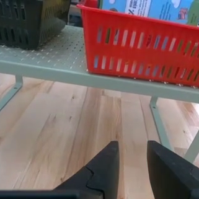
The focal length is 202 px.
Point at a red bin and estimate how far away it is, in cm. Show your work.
Position in the image: (159, 52)
Opposite edges: (156, 81), (164, 19)
Apparent span = sqrt((164 - 156)^2 + (81 - 19)^2) = 63 px
True span: about 5.8 cm
Distance = focal length * true span / apparent span = 202 * 5.8 / 63 = 18.6 cm
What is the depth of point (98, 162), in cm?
7.7
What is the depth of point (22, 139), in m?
0.29
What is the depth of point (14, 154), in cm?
26.9
